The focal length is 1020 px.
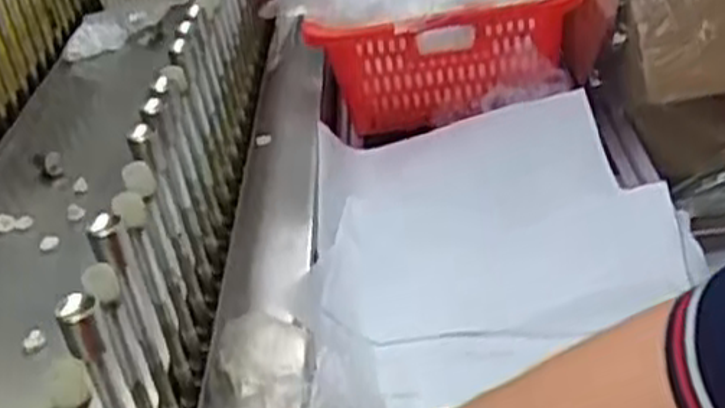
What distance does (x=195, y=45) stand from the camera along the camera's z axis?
1.081m

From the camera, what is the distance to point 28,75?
5.209ft

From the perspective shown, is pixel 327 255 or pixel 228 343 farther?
pixel 327 255

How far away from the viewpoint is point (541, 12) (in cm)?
123.4

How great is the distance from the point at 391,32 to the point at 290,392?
55.3cm

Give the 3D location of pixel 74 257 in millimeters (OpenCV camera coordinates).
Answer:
(-327, 60, 1178)

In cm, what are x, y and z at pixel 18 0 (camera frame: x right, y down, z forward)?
(-54.1, -32.0, 161.7)

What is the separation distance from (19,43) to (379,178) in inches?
27.38

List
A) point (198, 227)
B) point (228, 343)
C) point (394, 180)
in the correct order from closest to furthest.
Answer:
point (228, 343), point (198, 227), point (394, 180)

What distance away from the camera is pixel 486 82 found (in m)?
1.300

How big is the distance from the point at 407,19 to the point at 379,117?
186 millimetres

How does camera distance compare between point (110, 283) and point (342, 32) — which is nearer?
point (110, 283)

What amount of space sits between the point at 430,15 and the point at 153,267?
1.941ft

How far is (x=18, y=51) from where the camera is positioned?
5.184 ft

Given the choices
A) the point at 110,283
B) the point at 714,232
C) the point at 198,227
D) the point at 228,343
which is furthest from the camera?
the point at 714,232

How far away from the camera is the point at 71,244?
1.197m

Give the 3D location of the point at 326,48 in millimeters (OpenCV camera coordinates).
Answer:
(-47, -204, 1331)

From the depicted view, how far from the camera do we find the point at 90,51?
5.782ft

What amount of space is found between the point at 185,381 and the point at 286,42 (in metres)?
0.586

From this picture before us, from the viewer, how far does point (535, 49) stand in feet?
4.175

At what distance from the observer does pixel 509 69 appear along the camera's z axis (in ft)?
4.225
